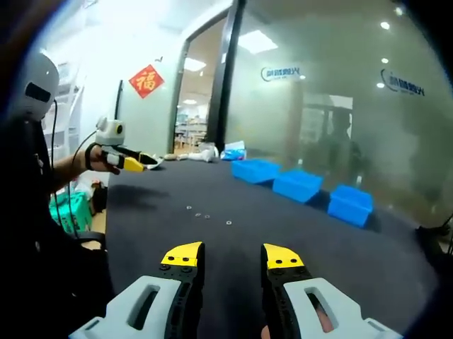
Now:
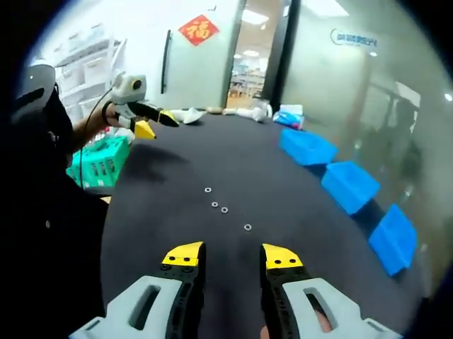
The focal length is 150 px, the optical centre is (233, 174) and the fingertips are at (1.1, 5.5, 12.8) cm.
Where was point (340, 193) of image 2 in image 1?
[290, 190]
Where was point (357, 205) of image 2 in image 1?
[307, 193]
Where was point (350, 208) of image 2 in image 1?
[302, 198]
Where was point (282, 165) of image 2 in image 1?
[238, 186]
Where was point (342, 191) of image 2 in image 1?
[292, 188]
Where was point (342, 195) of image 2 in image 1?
[293, 191]
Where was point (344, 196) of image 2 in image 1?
[295, 191]
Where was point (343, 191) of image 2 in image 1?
[292, 188]
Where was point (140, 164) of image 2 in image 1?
[124, 198]
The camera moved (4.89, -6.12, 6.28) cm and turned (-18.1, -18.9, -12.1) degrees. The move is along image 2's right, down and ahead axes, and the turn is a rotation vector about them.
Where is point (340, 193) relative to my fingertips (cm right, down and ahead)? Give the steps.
Match in image 1: (290, 190)
Lens distortion: large, but it mostly cancels out here
Without the rotation = (290, 190) rotated by (18.1, 18.9, 12.1) degrees = (357, 161)
Shift in y = 161 - 193 = -32 px
Pixels from centre = 161 - 174 = -13 px
Depth = (focal length × move down - pixels from centre × move ahead) / shift = (150 × (-6.12) - (-13) × 6.28) / (-32) = (-918 - (-81.64)) / (-32) = -836.36 / (-32) = 26.1 cm
Right of the camera ≈ 22.7 cm
Down from the camera ≈ 4.1 cm
From the fingertips = (right, down, depth) - fingertips = (22.7, 4.1, 26.1) - (1.1, 5.5, 12.8) = (21.6, -1.4, 13.3) cm
If I closed now, would that point be between the fingertips? no
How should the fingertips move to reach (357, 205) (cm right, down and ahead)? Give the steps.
Match in image 1: (307, 193)
Lens distortion: too large to triangulate
Estimated depth ≈ 21.8 cm
Right of the camera ≈ 24.4 cm
Down from the camera ≈ 6.2 cm
From the fingertips = (right, down, depth) - fingertips = (24.4, 6.2, 21.8) - (1.1, 5.5, 12.8) = (23.3, 0.7, 9.0) cm
If I closed now, would that point be between the fingertips? no
